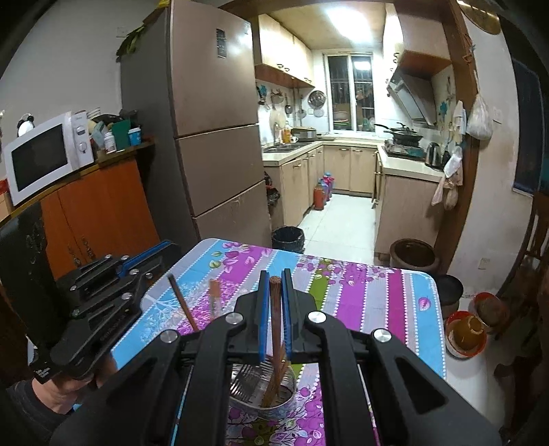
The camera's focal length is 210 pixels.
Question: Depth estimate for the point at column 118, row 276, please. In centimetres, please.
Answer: I'd estimate 14.0 centimetres.

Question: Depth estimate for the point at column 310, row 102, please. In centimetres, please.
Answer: I'd estimate 288.8 centimetres.

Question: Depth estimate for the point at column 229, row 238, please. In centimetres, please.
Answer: I'd estimate 108.5 centimetres.

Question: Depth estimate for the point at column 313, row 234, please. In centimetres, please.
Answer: I'd estimate 214.1 centimetres.

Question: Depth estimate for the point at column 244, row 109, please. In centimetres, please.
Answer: I'd estimate 98.1 centimetres.

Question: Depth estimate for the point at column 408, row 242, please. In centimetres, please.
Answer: I'd estimate 135.8 centimetres.

